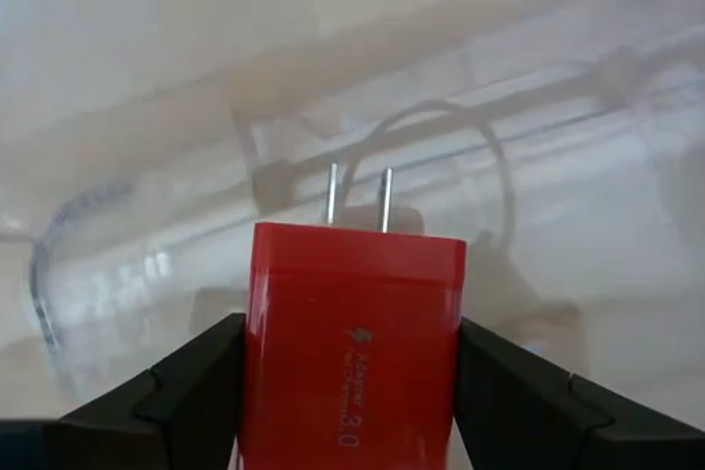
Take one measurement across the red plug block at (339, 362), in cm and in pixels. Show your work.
True size ~ 4.3 cm
Edge pixels: (246, 355), (454, 371)
Apparent size = sqrt((454 - 246)**2 + (371 - 355)**2) = 209 px
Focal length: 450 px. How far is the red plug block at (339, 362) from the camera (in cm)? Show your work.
Distance from the camera = focal length * true size / apparent size = 450 * 4.3 / 209 = 9.3 cm
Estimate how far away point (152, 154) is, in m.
0.132
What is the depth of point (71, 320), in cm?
13.6
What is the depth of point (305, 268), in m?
0.095
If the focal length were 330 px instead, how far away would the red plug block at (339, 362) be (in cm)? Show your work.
Distance from the camera = focal length * true size / apparent size = 330 * 4.3 / 209 = 6.8 cm
